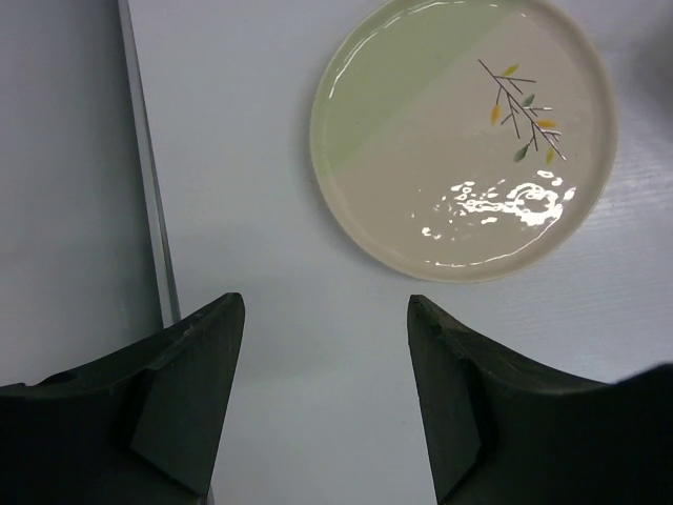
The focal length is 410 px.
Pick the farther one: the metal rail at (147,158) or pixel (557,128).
metal rail at (147,158)
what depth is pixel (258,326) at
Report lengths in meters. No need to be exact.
0.33
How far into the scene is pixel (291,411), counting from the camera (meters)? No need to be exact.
0.34
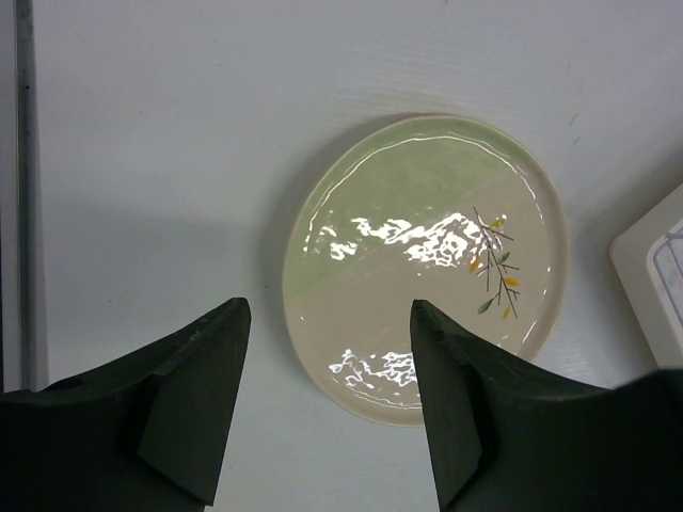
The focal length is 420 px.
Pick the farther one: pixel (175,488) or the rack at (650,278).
rack at (650,278)
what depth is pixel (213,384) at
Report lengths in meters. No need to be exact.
0.11
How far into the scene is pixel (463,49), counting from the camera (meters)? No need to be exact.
0.27
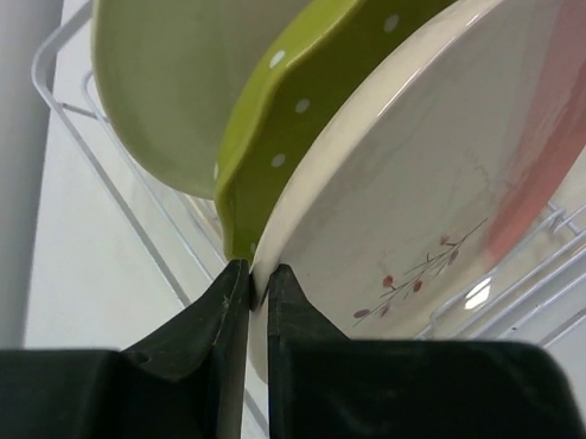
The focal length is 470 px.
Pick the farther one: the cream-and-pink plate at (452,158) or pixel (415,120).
cream-and-pink plate at (452,158)
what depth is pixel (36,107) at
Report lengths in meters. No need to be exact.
0.48
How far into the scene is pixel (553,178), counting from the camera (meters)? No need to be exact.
0.24
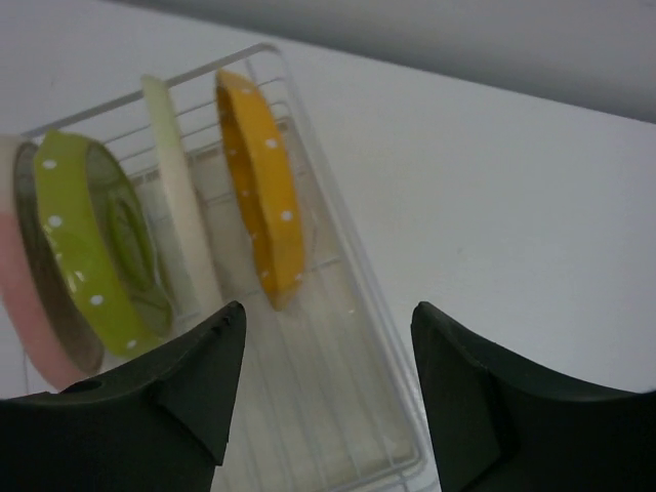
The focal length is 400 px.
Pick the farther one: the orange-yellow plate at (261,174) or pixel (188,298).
pixel (188,298)
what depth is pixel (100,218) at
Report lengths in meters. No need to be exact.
0.27
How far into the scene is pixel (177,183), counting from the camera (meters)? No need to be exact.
0.23
